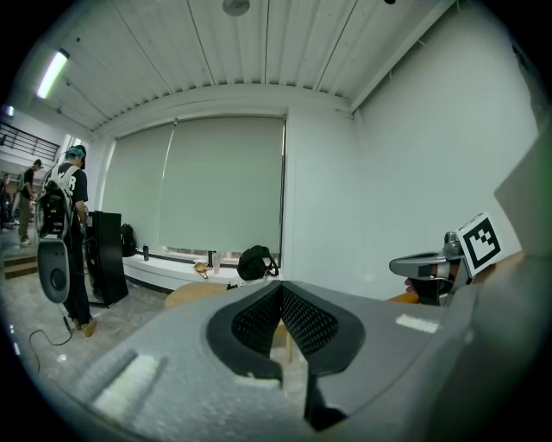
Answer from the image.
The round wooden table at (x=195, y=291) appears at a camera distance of 87.2 centimetres.
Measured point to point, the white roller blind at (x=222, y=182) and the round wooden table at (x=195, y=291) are 124.0 centimetres apart.
